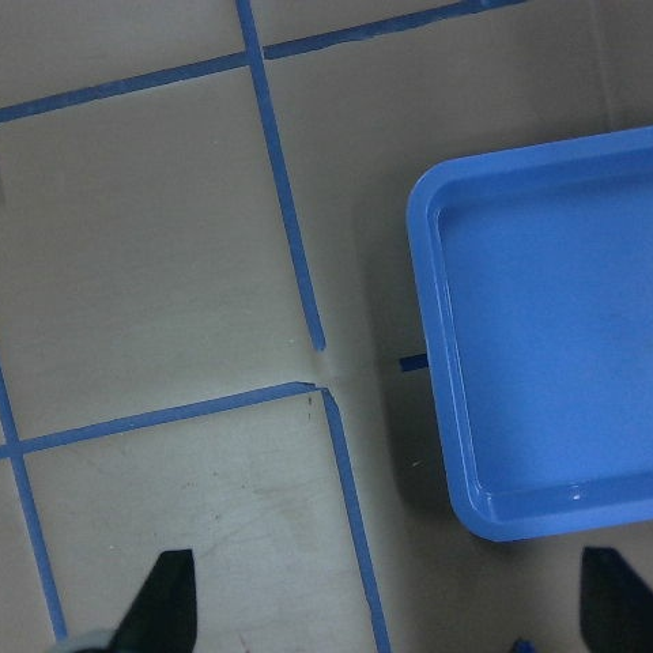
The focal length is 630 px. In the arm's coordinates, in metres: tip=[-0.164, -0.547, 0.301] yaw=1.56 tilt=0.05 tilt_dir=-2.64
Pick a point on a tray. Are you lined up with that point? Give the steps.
Tray: at (593, 272)
Where the gripper would land: (369, 380)
Offset right in the picture ≈ 0.163 m
Offset up in the picture ≈ 0.077 m
Picture right, in the arm's axes = (cos(yaw), sin(yaw)) = (cos(1.56), sin(1.56)) = (0.011, 1.000)
Picture up, in the arm's axes = (-sin(yaw), cos(yaw)) = (-1.000, 0.011)
Move = offset right * picture right + offset up * picture up = 0.163 * (0.011, 1.000) + 0.077 * (-1.000, 0.011) = (-0.075, 0.164) m
Goal = tip + move = (-0.164, -0.547) + (-0.075, 0.164) = (-0.239, -0.383) m
Distance to move = sqrt((-0.075)^2 + 0.164^2) = 0.180 m
Lined up (within 0.02 m)? 0.180 >= 0.02, so no
